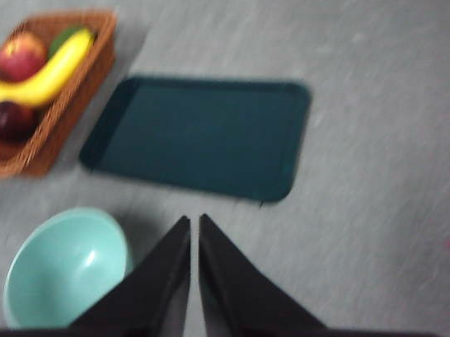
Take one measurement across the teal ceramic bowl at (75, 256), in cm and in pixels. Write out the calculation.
Actual size ≈ 12.7 cm
Edge pixels: (5, 315), (117, 223)
Size in the image = sqrt((117 - 5)^2 + (315 - 223)^2) = 145 px
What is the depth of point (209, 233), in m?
0.105
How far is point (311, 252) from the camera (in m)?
0.332
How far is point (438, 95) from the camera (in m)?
0.382
